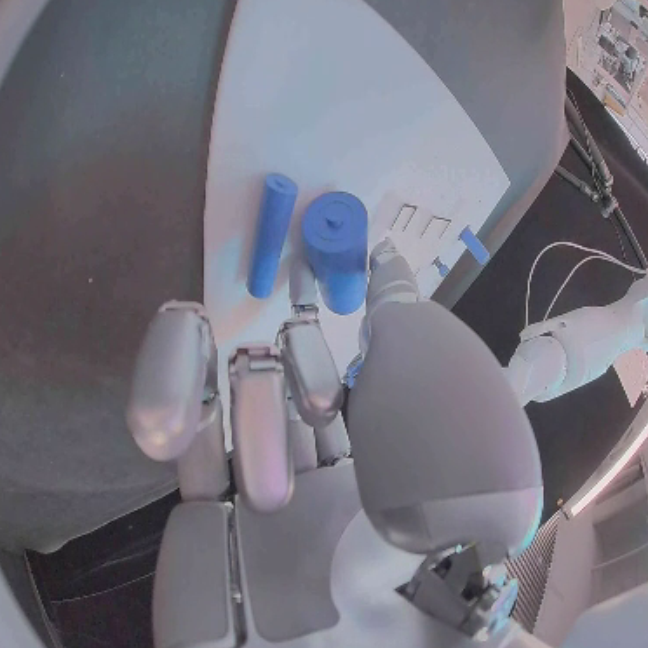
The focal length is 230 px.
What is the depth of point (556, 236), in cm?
54.7
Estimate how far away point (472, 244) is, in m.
0.255
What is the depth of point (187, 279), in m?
0.096
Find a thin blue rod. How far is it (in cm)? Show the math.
Location: (270, 232)
Edge pixels: (261, 299), (282, 177)
Size in the image = sqrt((282 - 261)^2 + (299 - 177)^2) = 124 px
True size ≈ 5.0 cm
Depth = focal length * true size / size in the image = 230 * 5.0 / 124 = 9.3 cm
